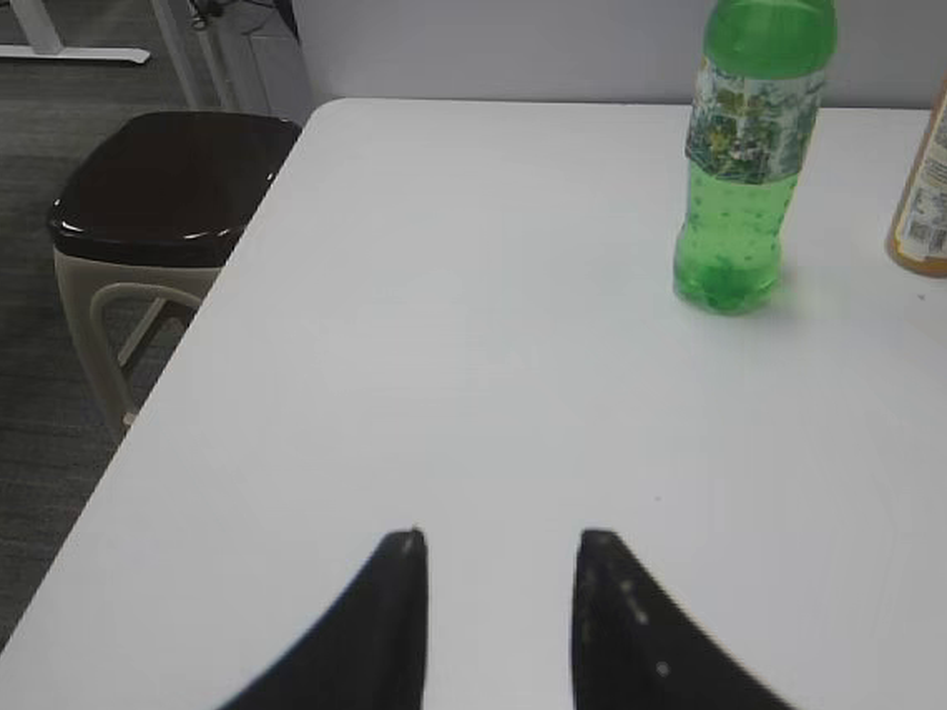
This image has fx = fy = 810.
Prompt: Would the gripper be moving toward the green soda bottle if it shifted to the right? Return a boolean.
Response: true

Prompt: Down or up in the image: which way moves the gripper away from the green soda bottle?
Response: down

